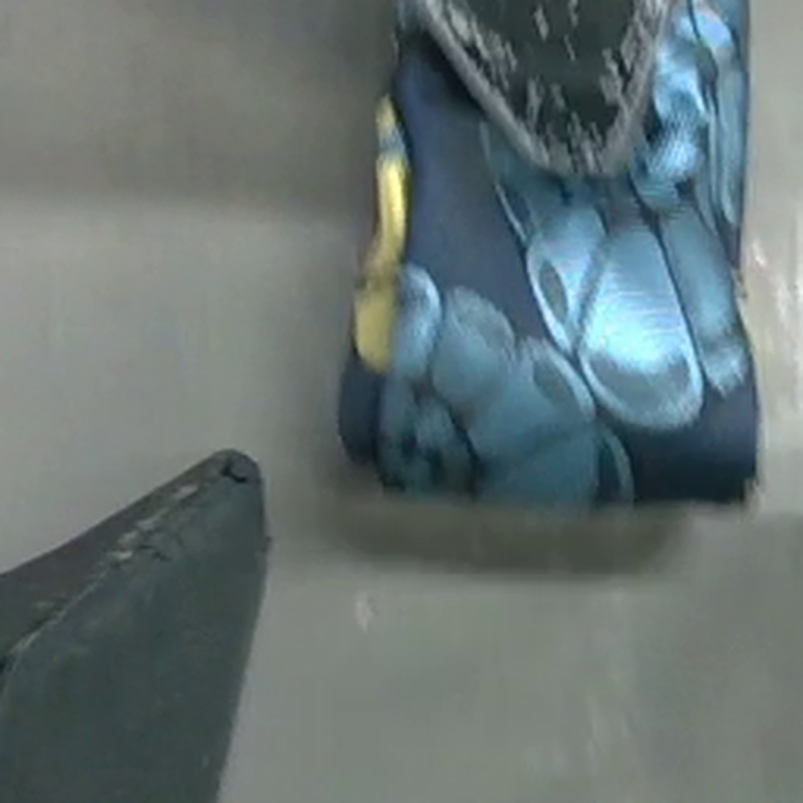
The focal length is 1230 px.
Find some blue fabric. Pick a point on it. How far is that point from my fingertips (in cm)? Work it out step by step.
Where the fingertips would meet: pixel (554, 483), depth: about 14.9 cm
Blue fabric: pixel (569, 362), depth: about 13.4 cm
Ahead = object depth - fingertip depth = 13.4 - 14.9 = -1.5 cm
Right of the fingertips: about 0.2 cm
Down from the fingertips: about -1.5 cm
Total distance = sqrt(ahead^2 + right^2 + down^2) = sqrt((-1.5)^2 + 0.2^2 + (-1.5)^2) = 2.1 cm
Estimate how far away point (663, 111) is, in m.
0.143
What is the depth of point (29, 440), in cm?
15.2
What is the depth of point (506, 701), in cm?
15.1
